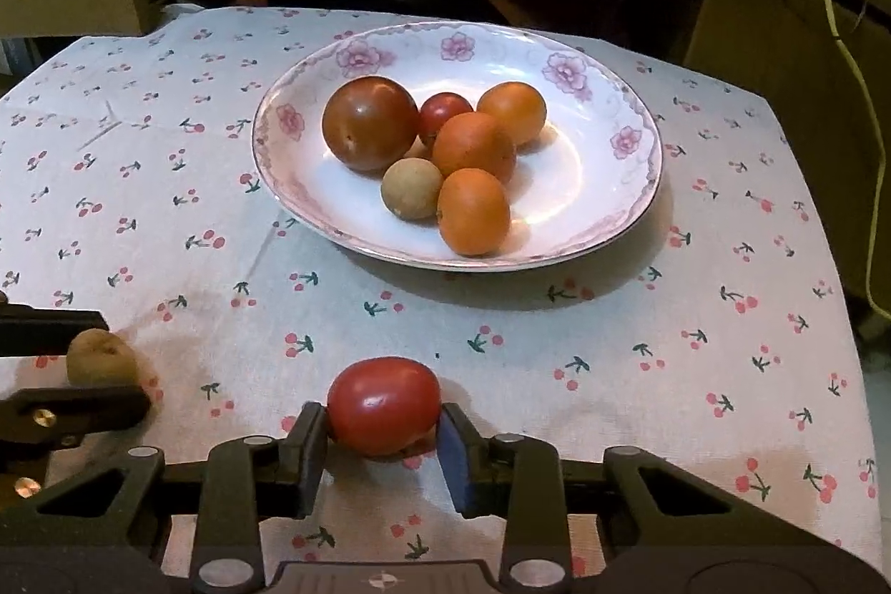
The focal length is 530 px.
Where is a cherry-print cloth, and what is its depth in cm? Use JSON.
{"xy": [109, 186], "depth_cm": 25.0}
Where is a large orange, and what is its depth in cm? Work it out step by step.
Location: (471, 200)
Edges: (437, 212), (509, 212)
Apparent size = 509 − 437 = 72 px
Physical size ≈ 2.6 cm
Distance from the camera = focal length × physical size ÷ apparent size = 530 × 2.6 ÷ 72 = 19.1 cm
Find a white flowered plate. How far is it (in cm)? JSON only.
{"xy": [586, 179], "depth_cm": 22.4}
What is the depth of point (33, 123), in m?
0.29
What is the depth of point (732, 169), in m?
0.24
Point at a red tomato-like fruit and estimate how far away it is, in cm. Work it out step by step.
Location: (383, 403)
Edges: (379, 358), (389, 455)
Apparent size = √((389 − 379)² + (455 − 358)²) = 98 px
Physical size ≈ 2.6 cm
Distance from the camera = focal length × physical size ÷ apparent size = 530 × 2.6 ÷ 98 = 14.1 cm
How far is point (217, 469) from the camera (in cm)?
8.3
